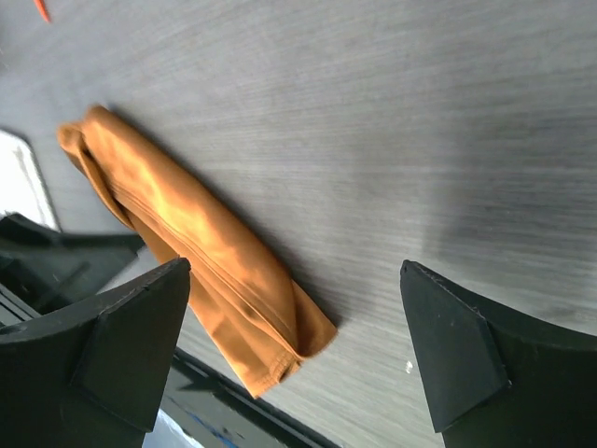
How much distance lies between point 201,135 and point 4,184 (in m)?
0.47

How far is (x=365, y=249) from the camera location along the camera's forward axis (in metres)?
0.18

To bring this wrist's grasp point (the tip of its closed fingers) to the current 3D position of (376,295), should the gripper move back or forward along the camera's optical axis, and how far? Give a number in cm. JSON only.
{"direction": "forward", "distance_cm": 3.7}

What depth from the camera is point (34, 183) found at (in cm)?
49.4

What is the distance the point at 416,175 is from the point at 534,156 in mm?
43

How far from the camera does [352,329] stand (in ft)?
0.68

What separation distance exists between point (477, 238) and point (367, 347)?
93 millimetres

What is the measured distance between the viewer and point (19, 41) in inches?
14.90

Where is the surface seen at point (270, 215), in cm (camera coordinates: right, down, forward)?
(-1.8, -0.5, 21.8)

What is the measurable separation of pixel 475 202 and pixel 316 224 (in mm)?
82

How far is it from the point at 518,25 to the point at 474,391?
108 millimetres

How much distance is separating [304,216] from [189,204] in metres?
0.08

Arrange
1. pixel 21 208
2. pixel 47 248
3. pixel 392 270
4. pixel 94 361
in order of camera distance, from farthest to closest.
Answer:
pixel 21 208, pixel 47 248, pixel 392 270, pixel 94 361

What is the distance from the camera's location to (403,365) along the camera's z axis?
19.1cm

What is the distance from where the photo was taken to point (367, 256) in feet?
0.60

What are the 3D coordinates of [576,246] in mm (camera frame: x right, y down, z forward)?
(94, 8, 122)

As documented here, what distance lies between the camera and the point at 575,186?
0.12 m

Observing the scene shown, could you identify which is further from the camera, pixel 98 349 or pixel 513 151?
pixel 513 151

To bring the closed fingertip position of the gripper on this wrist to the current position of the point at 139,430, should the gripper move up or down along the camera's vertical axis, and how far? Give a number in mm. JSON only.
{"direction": "down", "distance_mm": 42}

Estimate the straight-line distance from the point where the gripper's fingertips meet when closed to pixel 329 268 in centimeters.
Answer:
5.6

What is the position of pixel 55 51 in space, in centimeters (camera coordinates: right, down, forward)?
(-22.5, -15.8, 33.3)

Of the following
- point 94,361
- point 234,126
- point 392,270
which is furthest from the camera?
point 234,126

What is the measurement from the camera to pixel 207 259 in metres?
0.23

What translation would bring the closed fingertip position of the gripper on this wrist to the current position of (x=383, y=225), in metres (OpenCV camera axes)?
(0.042, -0.017, 0.020)

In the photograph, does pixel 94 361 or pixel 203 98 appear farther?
pixel 203 98

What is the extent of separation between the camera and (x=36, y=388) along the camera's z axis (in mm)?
64

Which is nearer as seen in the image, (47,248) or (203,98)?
(203,98)
